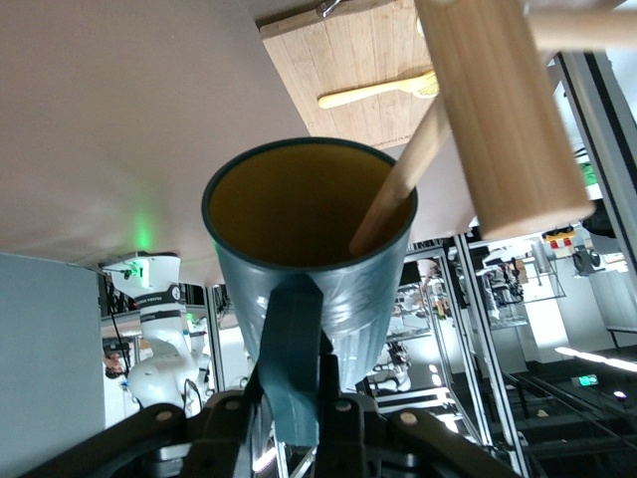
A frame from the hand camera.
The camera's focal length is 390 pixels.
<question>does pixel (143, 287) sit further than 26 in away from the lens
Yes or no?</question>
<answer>Yes</answer>
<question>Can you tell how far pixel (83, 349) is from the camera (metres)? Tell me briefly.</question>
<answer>The estimated depth of pixel (83, 349) from the camera is 1.771 m.</answer>
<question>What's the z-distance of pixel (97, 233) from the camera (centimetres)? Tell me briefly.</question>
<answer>The range from the camera to pixel (97, 233) is 85.9 cm.</answer>
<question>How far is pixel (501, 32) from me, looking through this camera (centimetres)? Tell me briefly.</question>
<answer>Seen from the camera, pixel (501, 32) lies at a depth of 7.8 cm.</answer>
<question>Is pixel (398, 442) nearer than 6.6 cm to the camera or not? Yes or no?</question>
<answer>No</answer>
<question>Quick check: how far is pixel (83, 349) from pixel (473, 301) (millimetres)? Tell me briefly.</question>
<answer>From pixel (83, 349) to pixel (473, 301) it is 1783 mm.</answer>
